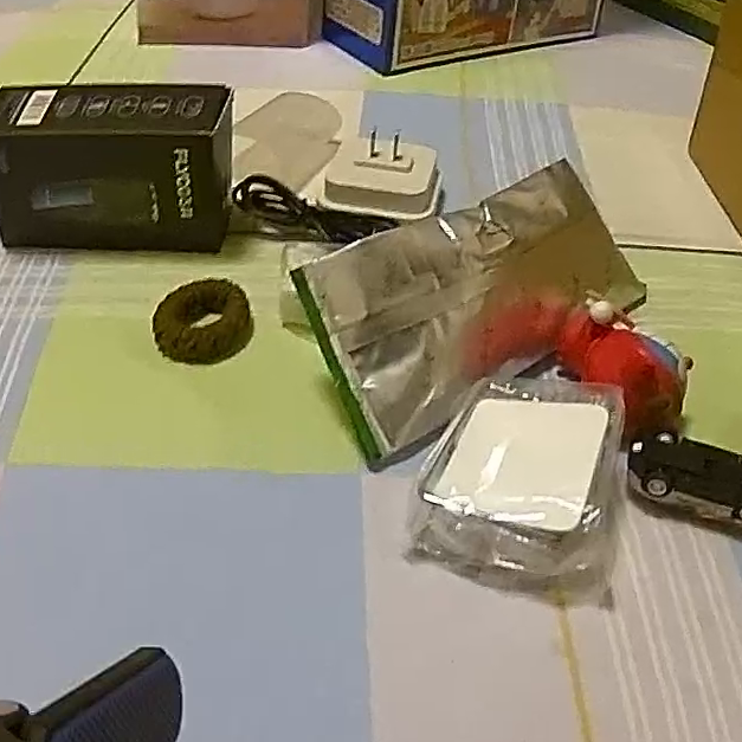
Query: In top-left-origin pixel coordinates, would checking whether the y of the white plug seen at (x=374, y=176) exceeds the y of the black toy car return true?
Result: no
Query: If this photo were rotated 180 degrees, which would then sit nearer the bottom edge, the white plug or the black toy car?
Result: the white plug
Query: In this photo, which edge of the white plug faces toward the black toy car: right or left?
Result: right
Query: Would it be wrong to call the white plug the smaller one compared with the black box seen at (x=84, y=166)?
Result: no
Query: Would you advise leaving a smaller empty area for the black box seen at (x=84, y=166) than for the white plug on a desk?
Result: no
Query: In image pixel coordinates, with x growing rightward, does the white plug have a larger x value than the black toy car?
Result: no
